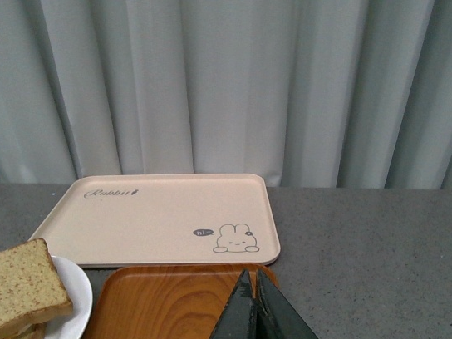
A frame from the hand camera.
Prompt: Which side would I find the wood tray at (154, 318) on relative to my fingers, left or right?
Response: left

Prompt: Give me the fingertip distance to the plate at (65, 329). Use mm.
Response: 326

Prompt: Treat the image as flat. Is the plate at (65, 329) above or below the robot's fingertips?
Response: below

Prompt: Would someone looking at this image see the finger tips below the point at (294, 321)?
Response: no

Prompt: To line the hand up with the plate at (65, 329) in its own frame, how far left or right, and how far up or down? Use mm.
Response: 171 to the left / 226 down

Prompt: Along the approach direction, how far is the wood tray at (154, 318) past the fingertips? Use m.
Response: 0.188

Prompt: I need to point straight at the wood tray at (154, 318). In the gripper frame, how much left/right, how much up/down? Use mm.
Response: 81 to the left / 239 down

